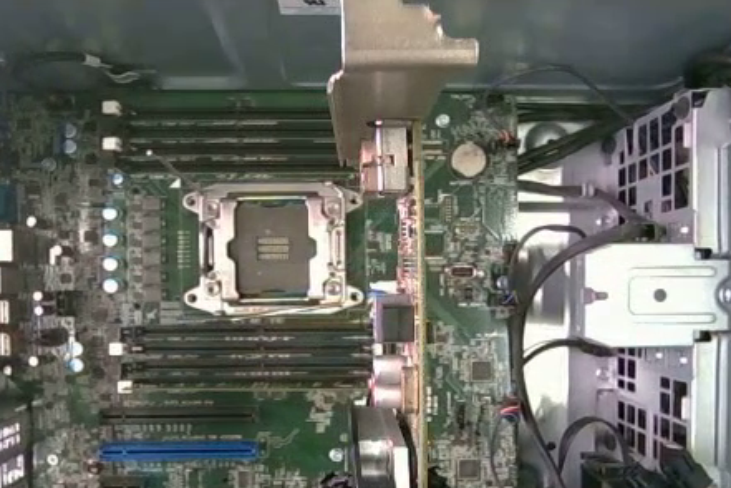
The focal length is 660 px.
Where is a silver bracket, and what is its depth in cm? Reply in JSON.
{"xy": [650, 294], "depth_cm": 30.4}
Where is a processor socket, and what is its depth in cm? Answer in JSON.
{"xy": [271, 236], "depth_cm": 37.7}
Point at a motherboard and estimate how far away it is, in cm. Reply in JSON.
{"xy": [201, 268], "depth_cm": 37.3}
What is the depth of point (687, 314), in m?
0.305
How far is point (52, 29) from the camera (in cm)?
28.3
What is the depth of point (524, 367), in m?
0.395
